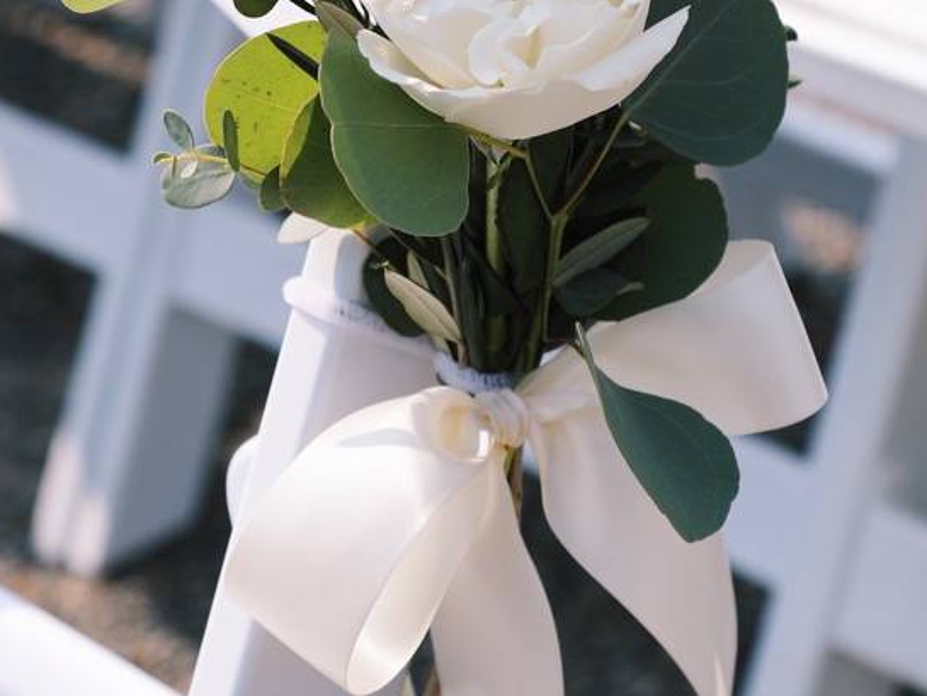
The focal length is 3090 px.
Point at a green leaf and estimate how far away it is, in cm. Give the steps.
Position in the image: (671, 455)
Edge pixels: (579, 334), (723, 523)
Size in the image = sqrt((723 - 579)^2 + (523 - 334)^2) = 238 px
Physical size: about 6.2 cm
Depth = focal length * physical size / size in the image = 3090 * 6.2 / 238 = 80.5 cm
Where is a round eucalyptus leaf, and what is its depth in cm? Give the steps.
Position in the image: (393, 147)
Edge pixels: (327, 38), (453, 230)
Size in the image = sqrt((453 - 327)^2 + (230 - 38)^2) = 230 px
Physical size: about 5.8 cm
Depth = focal length * physical size / size in the image = 3090 * 5.8 / 230 = 77.9 cm
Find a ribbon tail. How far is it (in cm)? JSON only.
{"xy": [648, 581], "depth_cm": 87.6}
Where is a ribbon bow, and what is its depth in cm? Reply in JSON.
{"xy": [483, 596], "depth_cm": 86.7}
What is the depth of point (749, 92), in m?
0.809
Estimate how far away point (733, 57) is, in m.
0.810
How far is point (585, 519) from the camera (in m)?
0.872
